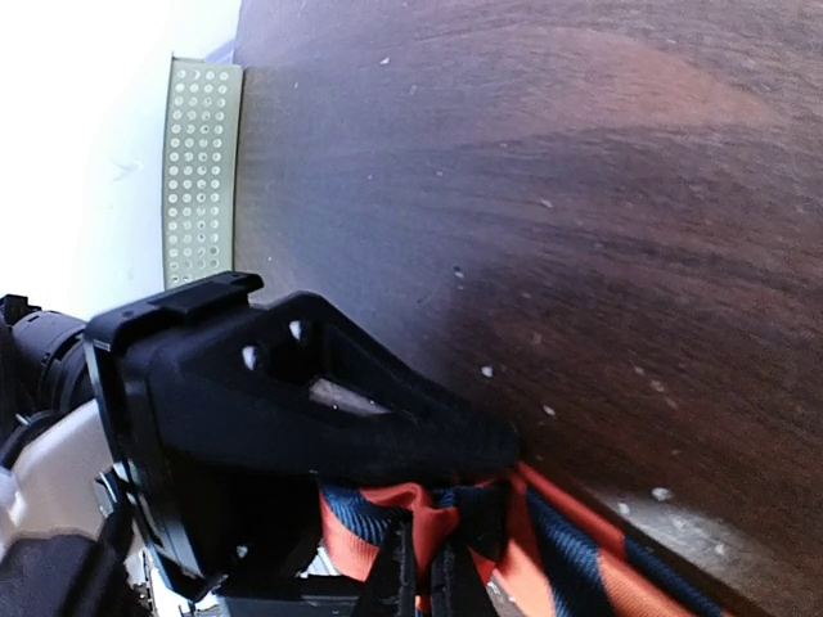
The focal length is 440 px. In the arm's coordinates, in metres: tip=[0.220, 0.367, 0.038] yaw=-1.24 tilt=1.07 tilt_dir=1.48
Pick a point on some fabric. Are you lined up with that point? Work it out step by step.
Fabric: pixel (567, 564)
Spot straight below the gripper: (491, 515)
Gap right in the image ≈ 0.027 m
Gap up in the image ≈ -0.003 m
Image right, in the arm's axes = (cos(yaw), sin(yaw)) = (cos(-1.24), sin(-1.24)) = (0.325, -0.946)
Image up, in the arm's axes = (-sin(yaw), cos(yaw)) = (0.946, 0.325)
Move = gap right × image right + gap up × image up = 0.027 × (0.325, -0.946) + (-0.003) × (0.946, 0.325) = (0.006, -0.027) m
New position = tip + move = (0.220, 0.367) + (0.006, -0.027) = (0.226, 0.340) m
Distance to move = √(0.006² + (-0.027)²) = 0.028 m
Lined up (within 0.02 m)? 0.028 ≥ 0.02, so no
